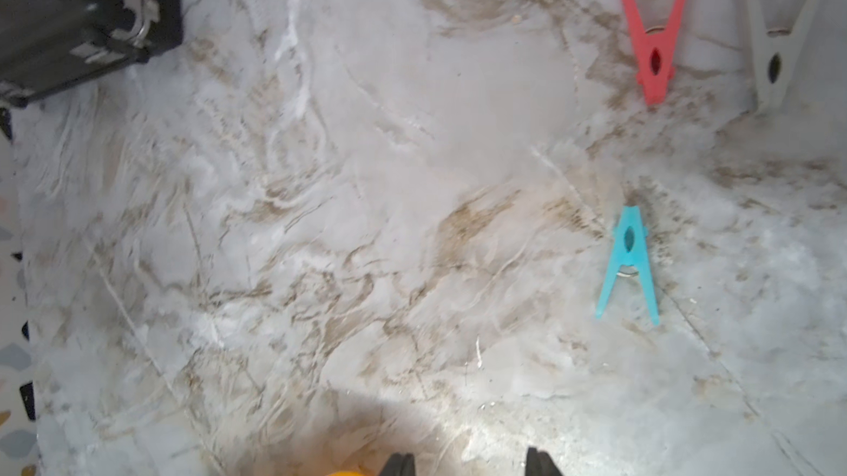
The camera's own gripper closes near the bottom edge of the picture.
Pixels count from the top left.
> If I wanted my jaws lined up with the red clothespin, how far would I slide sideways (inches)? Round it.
Right: 3 inches.
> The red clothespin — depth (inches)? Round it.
Around 7 inches.
